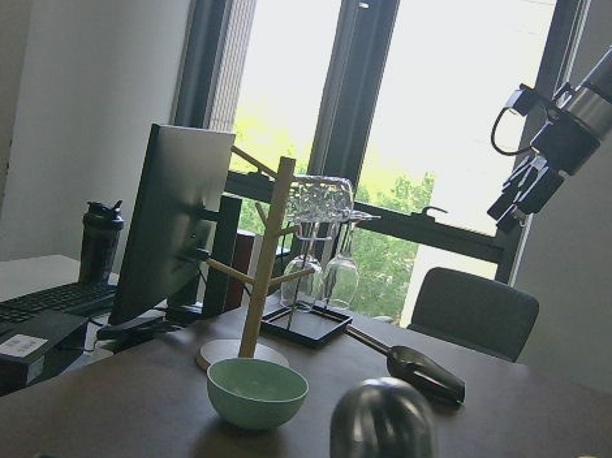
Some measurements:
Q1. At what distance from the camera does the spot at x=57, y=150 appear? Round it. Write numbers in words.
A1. two hundred forty-one centimetres

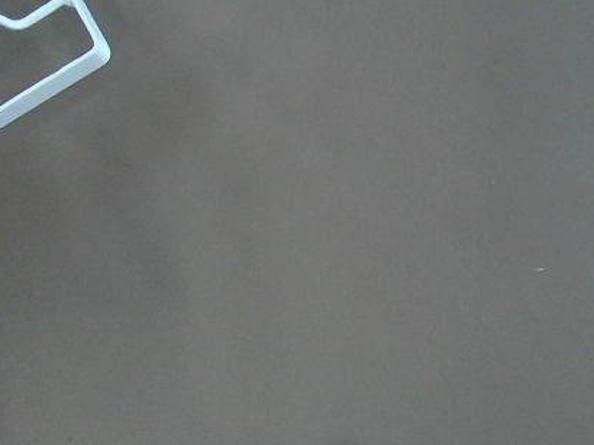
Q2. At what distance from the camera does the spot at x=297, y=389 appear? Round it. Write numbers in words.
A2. twenty-nine centimetres

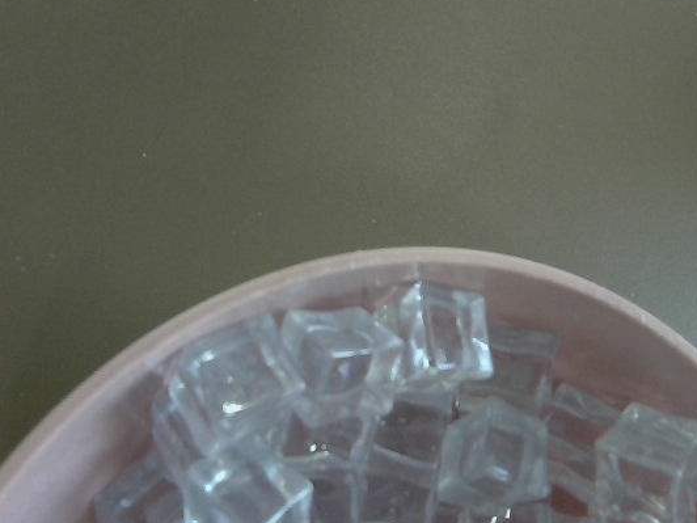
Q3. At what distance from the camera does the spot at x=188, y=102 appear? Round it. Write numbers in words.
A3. twenty-three centimetres

